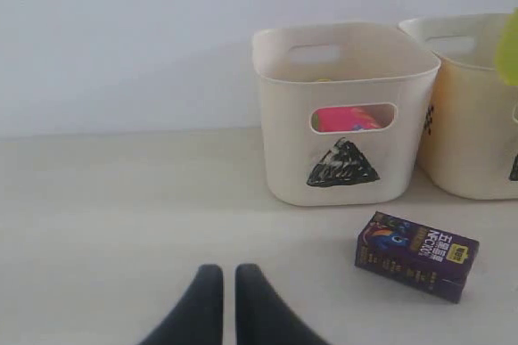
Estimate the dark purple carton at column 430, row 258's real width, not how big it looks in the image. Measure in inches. 2.2
